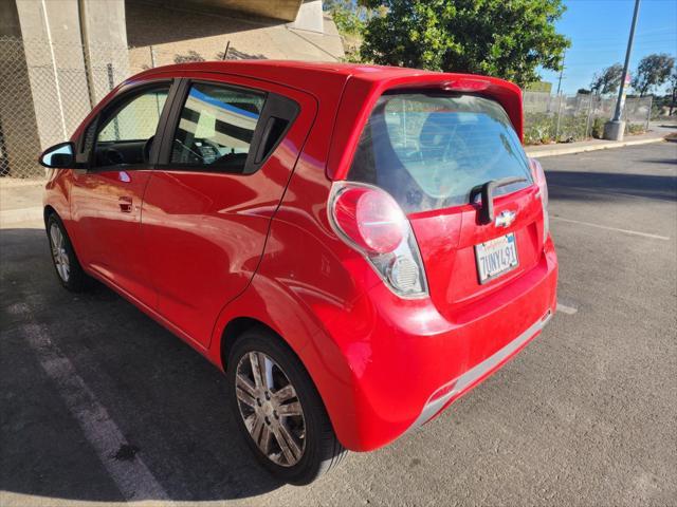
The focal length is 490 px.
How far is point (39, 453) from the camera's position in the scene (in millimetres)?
2271

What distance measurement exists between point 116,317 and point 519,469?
2899 millimetres

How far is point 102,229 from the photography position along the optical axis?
10.3 ft

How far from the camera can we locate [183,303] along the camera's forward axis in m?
2.46

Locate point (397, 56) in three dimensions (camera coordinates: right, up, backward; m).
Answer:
(1.79, 6.03, -14.92)

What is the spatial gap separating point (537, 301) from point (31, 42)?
29.3 feet

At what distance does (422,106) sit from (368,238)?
729 mm

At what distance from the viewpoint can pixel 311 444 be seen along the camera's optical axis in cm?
191

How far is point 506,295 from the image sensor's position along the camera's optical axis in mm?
2162

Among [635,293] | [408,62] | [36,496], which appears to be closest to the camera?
[36,496]

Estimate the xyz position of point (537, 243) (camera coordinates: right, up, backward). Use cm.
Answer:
(101, 5, -248)

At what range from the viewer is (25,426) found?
245 centimetres

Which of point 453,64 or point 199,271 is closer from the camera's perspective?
point 199,271

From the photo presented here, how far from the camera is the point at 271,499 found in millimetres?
2061

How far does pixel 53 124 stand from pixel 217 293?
314 inches

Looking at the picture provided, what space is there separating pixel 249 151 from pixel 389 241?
2.56 ft

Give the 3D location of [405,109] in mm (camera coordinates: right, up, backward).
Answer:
(272, 586, -1980)

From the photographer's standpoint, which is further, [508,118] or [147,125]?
[147,125]

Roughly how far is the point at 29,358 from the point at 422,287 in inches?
104

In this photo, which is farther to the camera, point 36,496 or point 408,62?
point 408,62

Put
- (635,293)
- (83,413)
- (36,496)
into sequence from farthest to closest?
(635,293)
(83,413)
(36,496)

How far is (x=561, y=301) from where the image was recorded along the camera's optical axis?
4.10 m

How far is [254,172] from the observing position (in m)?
2.02
